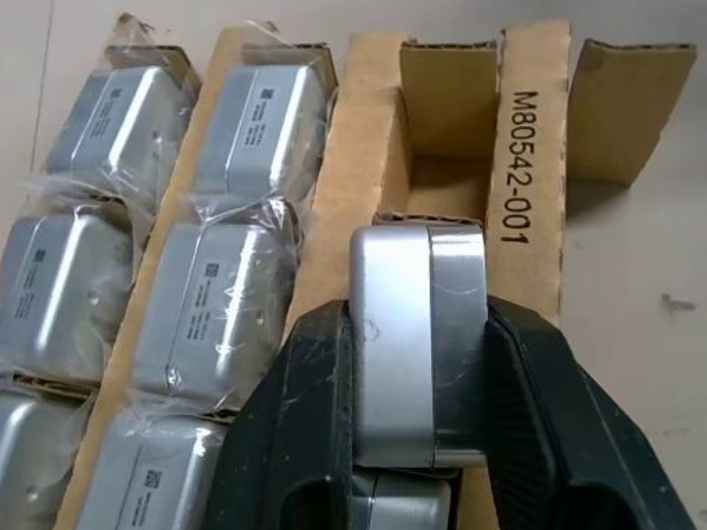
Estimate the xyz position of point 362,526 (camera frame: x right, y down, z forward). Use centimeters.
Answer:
(0.2, 4.5, 9.2)

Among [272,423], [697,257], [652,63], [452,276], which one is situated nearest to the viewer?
[272,423]

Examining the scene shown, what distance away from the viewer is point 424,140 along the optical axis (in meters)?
0.164

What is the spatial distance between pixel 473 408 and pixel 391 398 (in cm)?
1.3

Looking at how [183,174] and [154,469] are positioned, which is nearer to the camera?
[154,469]

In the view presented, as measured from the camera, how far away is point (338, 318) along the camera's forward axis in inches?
3.43

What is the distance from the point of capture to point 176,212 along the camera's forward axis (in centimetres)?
13.2

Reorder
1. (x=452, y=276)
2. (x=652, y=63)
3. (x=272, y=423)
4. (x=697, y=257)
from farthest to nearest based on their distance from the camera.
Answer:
(x=697, y=257) → (x=652, y=63) → (x=452, y=276) → (x=272, y=423)

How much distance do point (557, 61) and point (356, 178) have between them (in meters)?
0.060

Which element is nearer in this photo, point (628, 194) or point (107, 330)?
point (107, 330)

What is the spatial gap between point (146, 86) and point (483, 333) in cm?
12.2

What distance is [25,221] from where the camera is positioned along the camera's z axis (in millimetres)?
141

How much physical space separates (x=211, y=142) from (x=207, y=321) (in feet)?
0.156

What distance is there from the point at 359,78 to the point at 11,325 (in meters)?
0.109

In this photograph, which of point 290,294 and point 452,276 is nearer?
point 452,276

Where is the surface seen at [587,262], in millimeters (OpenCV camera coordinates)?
(67, -1, 156)

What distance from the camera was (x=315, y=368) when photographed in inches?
2.85

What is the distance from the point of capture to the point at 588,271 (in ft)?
0.509

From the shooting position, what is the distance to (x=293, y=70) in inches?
5.62

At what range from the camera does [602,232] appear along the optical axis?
15.9 centimetres

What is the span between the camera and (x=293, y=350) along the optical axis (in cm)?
7.7

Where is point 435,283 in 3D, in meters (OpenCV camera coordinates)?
(0.013, 0.003, 0.087)

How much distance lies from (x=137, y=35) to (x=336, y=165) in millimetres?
80
